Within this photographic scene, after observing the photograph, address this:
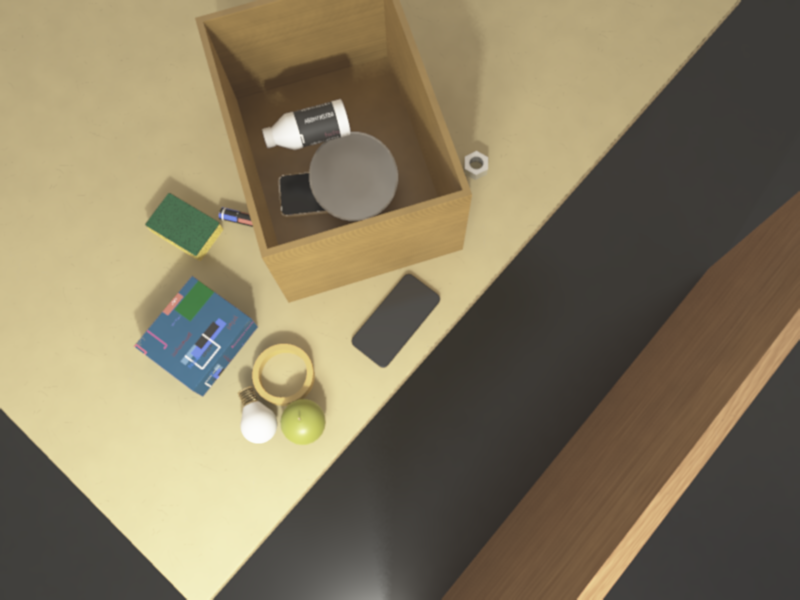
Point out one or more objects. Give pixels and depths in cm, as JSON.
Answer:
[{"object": "box", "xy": [196, 336], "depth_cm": 114.9}, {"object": "bowl", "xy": [353, 176], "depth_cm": 125.3}]

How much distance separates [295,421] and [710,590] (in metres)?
1.41

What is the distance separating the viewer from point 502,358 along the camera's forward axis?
2.14 m

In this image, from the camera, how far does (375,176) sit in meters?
1.26

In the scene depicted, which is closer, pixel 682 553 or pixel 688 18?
pixel 688 18

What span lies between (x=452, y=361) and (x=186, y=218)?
3.555 feet

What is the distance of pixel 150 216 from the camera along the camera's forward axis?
4.060 feet

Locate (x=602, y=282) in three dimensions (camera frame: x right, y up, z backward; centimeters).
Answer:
(59.5, 5.1, -219.8)

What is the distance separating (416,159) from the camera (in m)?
1.29

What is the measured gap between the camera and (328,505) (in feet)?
6.69

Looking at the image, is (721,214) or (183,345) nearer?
(183,345)

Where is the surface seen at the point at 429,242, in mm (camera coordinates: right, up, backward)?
(46, 89, -1158)

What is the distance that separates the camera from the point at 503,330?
2165mm

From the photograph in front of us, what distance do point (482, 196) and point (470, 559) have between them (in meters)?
1.13

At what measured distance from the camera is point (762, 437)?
6.771 ft

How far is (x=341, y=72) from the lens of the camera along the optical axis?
4.385ft

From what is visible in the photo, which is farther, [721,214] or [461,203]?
[721,214]

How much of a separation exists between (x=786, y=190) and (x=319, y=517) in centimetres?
168.3
